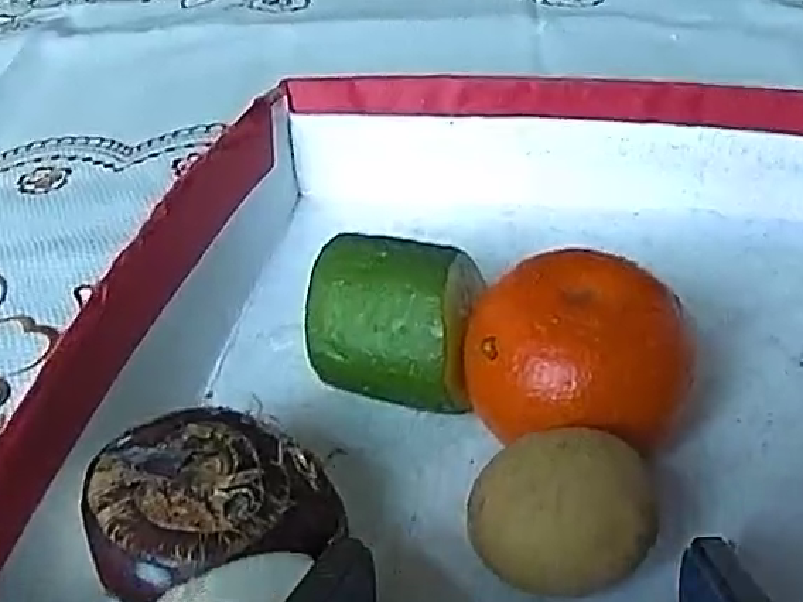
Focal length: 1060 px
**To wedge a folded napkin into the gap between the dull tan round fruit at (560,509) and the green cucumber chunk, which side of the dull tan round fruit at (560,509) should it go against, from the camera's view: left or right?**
left

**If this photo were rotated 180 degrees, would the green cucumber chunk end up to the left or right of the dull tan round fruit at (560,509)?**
right

